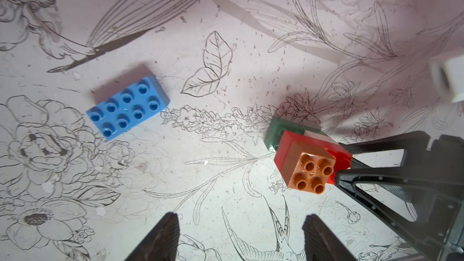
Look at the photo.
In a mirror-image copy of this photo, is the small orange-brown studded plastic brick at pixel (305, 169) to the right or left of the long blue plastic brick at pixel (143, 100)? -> Left.
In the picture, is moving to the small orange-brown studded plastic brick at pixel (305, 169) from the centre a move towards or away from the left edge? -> Away from.
